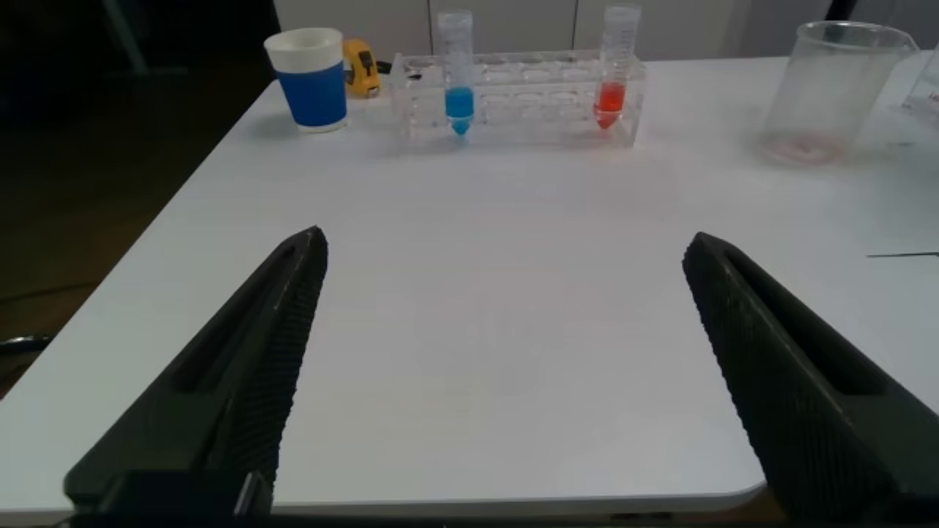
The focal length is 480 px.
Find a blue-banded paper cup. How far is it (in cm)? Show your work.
Position in the image: (304, 50)
Edge pixels: (303, 30), (308, 131)
Span in pixels = √((308 − 303)² + (131 − 30)²) = 101 px
Actual span ≈ 10.5 cm
Distance = focal length × actual span / span in pixels = 480 × 10.5 / 101 = 49.9 cm
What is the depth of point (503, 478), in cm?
22.0
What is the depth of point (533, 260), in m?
0.340
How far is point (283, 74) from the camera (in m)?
0.475
